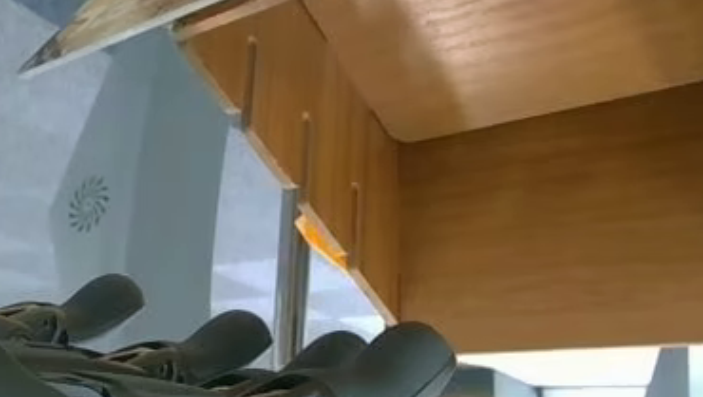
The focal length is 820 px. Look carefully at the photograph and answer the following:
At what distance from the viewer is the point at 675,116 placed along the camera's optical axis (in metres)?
0.22

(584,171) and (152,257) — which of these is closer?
(584,171)

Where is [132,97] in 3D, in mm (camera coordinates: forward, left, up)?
(1324, 366, 168)

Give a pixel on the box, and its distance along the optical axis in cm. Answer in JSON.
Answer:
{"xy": [576, 211], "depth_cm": 22.0}

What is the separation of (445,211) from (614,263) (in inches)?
1.84

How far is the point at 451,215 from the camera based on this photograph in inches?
9.29

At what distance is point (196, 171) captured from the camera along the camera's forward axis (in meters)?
1.38

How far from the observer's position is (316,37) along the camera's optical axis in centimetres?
22.2

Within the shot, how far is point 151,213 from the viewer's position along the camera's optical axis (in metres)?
1.27

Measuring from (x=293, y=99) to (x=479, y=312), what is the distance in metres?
0.07

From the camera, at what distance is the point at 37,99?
83.06 inches

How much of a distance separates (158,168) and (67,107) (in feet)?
3.28

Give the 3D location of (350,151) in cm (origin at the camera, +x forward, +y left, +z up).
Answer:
(22.8, 0.1, 1.3)

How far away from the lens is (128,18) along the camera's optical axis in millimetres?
103

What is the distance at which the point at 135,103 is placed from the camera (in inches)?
51.62

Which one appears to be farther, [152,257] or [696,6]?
[152,257]

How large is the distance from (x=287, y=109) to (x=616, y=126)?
0.08m
